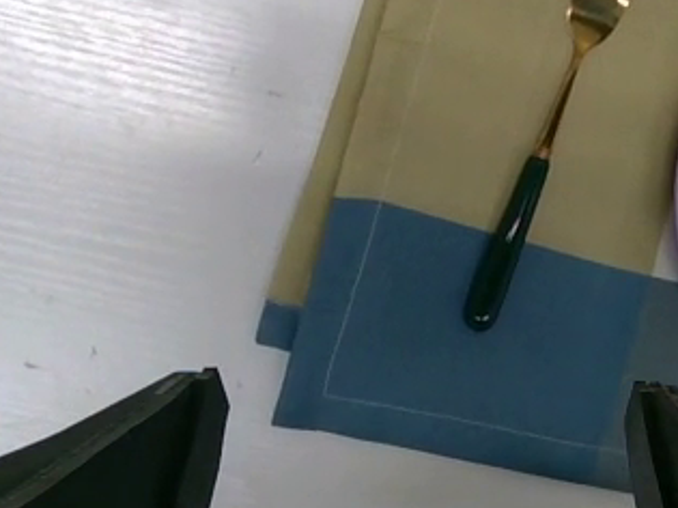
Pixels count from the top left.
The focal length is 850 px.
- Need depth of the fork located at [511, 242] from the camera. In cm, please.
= 37.8
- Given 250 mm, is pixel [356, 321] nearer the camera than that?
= No
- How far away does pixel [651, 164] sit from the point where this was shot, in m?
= 0.379
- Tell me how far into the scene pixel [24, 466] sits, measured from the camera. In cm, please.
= 10.4
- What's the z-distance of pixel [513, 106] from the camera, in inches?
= 14.5
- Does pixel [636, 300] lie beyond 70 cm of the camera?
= No
